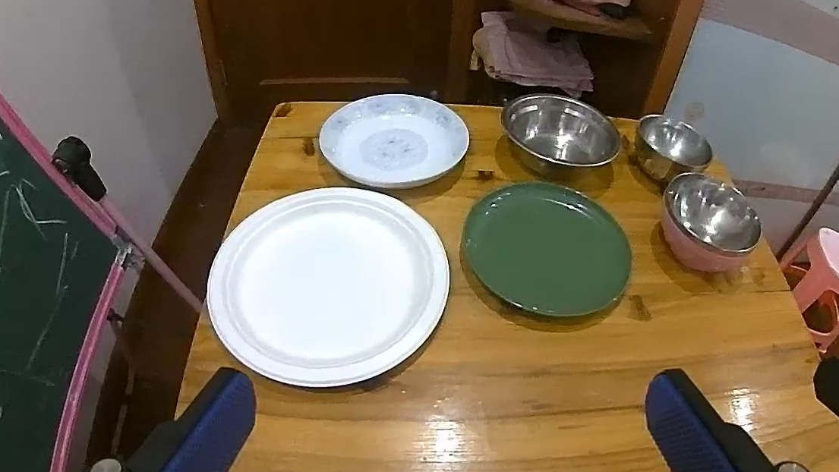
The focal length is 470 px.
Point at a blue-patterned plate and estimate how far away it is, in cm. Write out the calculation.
Location: (394, 140)
Endpoints: (316, 142), (468, 142)
Apparent span = 468 − 316 = 152 px
Actual span ≈ 18.2 cm
Distance = focal length × actual span / apparent span = 470 × 18.2 / 152 = 56.3 cm
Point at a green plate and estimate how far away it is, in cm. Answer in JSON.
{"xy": [546, 248], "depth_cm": 47.5}
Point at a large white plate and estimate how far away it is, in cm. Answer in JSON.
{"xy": [328, 286], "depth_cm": 43.3}
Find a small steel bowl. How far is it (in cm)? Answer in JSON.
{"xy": [673, 146], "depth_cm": 57.1}
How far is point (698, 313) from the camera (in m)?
0.438
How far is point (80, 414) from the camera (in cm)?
76.7
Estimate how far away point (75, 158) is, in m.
0.487
